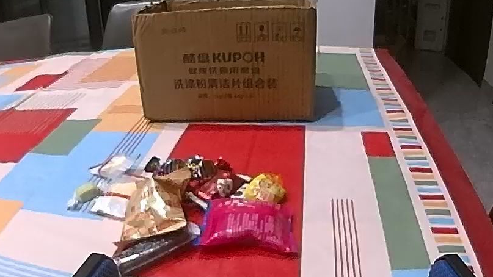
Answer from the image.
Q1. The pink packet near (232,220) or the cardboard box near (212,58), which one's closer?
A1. The pink packet is nearer.

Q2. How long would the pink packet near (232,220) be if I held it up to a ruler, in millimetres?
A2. Maybe 74 millimetres.

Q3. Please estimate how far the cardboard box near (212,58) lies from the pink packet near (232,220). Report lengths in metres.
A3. The distance is about 0.236 metres.

